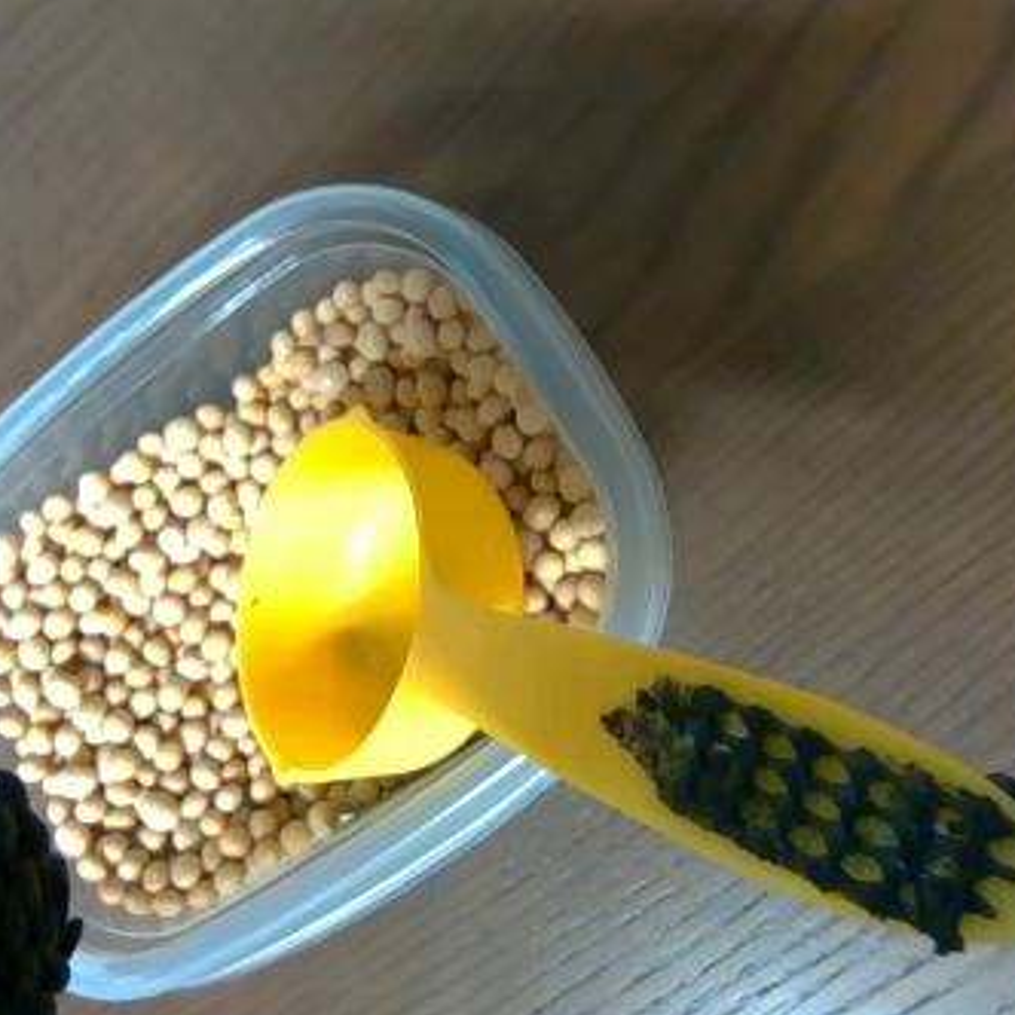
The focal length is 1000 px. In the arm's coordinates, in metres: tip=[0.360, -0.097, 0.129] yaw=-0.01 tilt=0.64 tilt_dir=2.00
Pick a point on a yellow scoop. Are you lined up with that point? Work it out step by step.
Yellow scoop: pixel (395, 710)
Where the gripper would land if lowered straight down: (596, 798)
Offset right in the picture ≈ -0.038 m
Offset up in the picture ≈ 0.009 m
Picture right, in the arm's axes = (cos(yaw), sin(yaw)) = (cos(-0.01), sin(-0.01)) = (1.000, -0.010)
Picture up, in the arm's axes = (-sin(yaw), cos(yaw)) = (0.010, 1.000)
Move = offset right · picture right + offset up · picture up = -0.038 · (1.000, -0.010) + 0.009 · (0.010, 1.000) = (-0.038, 0.009) m
New position = tip + move = (0.360, -0.097) + (-0.038, 0.009) = (0.322, -0.088) m
Length of the move = √((-0.038)² + 0.009²) = 0.039 m
Lined up (within 0.02 m)? 0.039 ≥ 0.02, so no
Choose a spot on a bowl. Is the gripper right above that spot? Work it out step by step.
Bowl: pixel (160, 359)
Where the gripper would land if lowered straight down: (596, 798)
Offset right in the picture ≈ -0.097 m
Offset up in the picture ≈ 0.075 m
Picture right, in the arm's axes = (cos(yaw), sin(yaw)) = (cos(-0.01), sin(-0.01)) = (1.000, -0.010)
Picture up, in the arm's axes = (-sin(yaw), cos(yaw)) = (0.010, 1.000)
Move = offset right · picture right + offset up · picture up = -0.097 · (1.000, -0.010) + 0.075 · (0.010, 1.000) = (-0.096, 0.076) m
New position = tip + move = (0.360, -0.097) + (-0.096, 0.076) = (0.264, -0.021) m
Length of the move = √((-0.096)² + 0.076²) = 0.122 m
Lined up (within 0.02 m)? 0.122 ≥ 0.02, so no
